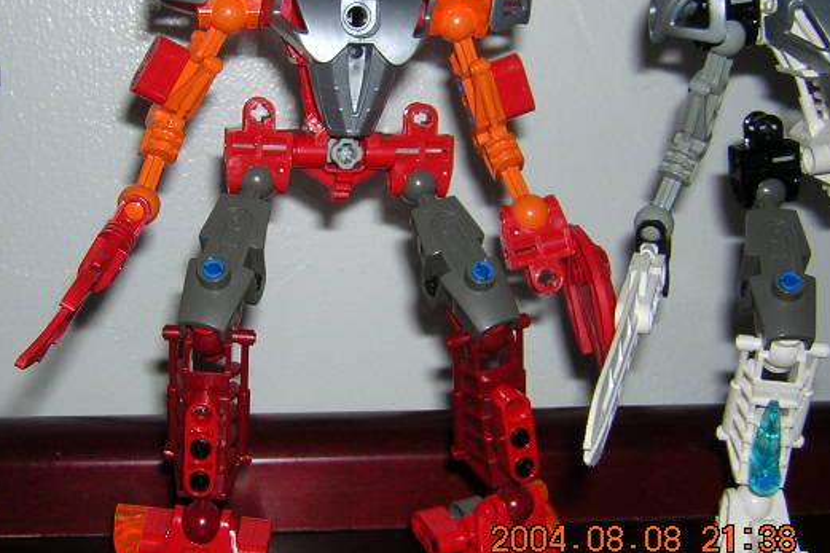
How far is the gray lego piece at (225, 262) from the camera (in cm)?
34.4
